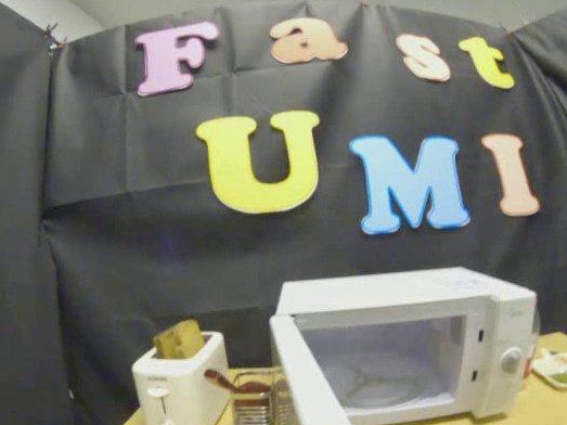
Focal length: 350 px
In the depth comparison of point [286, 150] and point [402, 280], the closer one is point [402, 280].
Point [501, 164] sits 0.996 m from the camera.
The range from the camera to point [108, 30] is 1.084 m.
